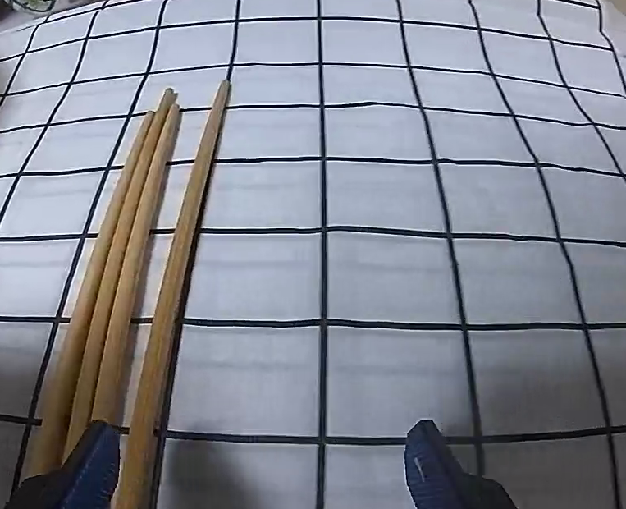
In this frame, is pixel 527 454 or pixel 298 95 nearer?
pixel 527 454

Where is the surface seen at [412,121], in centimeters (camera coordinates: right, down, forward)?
(4.6, -6.1, 22.5)

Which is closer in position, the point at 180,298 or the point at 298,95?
the point at 180,298

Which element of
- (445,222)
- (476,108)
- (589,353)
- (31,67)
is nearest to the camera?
(589,353)

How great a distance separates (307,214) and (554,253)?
96 millimetres

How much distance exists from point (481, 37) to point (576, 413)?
218mm

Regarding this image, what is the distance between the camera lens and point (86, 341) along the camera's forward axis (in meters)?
0.152

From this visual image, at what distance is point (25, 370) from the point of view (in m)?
0.149

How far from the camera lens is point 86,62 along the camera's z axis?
26.5 centimetres

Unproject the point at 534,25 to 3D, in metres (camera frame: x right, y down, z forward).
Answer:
(0.140, -0.145, 0.272)

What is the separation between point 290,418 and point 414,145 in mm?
130

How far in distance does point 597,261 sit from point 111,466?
18.2 centimetres

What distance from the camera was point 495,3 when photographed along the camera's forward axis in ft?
0.906

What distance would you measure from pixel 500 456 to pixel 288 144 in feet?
0.488

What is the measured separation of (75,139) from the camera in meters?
0.224

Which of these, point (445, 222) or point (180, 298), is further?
point (445, 222)

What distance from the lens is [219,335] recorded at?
158 millimetres

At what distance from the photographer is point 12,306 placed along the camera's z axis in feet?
0.542

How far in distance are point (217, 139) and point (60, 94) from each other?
0.367 feet

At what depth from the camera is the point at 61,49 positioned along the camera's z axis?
0.270 meters

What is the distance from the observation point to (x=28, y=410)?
0.140 meters

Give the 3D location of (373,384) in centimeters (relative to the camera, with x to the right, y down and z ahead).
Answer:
(1.9, 3.9, 14.8)

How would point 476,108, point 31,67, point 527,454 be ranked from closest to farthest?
1. point 527,454
2. point 476,108
3. point 31,67
